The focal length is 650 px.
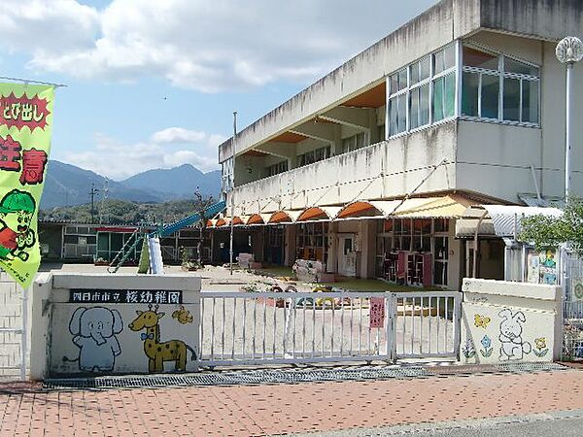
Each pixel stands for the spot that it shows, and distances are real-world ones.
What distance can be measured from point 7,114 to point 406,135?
48.9ft

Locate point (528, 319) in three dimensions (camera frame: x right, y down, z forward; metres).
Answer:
(3.73, 1.59, 10.32)

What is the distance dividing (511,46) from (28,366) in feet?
51.7

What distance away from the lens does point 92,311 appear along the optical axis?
8.69 m

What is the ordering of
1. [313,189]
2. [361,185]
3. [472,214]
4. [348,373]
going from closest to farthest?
[348,373] → [472,214] → [361,185] → [313,189]

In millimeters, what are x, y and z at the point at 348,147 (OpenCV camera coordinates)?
(2768, -3478, 31859)

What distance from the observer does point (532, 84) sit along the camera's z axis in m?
19.2

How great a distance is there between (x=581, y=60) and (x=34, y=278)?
689 inches

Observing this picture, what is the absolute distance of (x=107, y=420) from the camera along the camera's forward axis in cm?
648

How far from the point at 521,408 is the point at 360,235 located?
68.0 ft

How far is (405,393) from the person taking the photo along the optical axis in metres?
8.05

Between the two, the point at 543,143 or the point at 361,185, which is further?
the point at 361,185

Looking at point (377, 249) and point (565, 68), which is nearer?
point (565, 68)

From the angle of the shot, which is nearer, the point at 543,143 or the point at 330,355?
the point at 330,355

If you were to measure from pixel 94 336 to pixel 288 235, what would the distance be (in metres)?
32.0

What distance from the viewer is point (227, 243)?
48750 mm

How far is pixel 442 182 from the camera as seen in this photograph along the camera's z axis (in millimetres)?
18688

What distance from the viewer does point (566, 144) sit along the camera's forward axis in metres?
17.6

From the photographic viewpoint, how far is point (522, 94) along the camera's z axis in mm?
19078

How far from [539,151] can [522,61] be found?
2.64 m

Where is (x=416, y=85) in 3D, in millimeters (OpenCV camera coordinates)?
(3960, -4207, 20750)

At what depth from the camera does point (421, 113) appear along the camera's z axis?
20422 millimetres

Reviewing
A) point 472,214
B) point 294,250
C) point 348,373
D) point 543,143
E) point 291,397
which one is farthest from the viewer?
point 294,250
